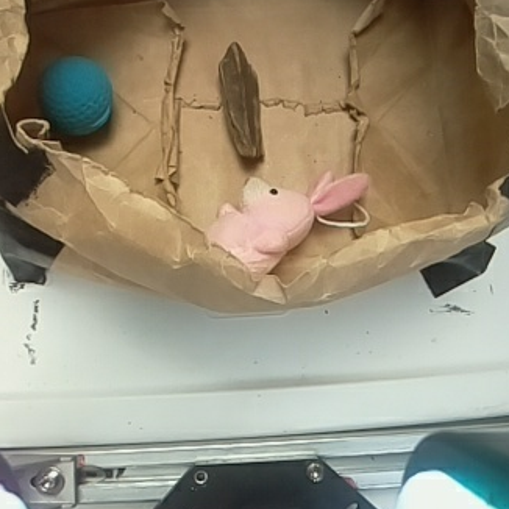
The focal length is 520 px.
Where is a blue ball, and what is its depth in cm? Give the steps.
Pixel: (74, 92)
Endpoints: (75, 56), (75, 135)
Size in the image = 135 − 56 = 79 px
Real size ≈ 4.0 cm
Distance = focal length × real size / size in the image = 520 × 4.0 / 79 = 26.3 cm
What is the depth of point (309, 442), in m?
0.28
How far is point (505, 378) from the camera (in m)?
0.28
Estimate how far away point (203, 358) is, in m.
0.28
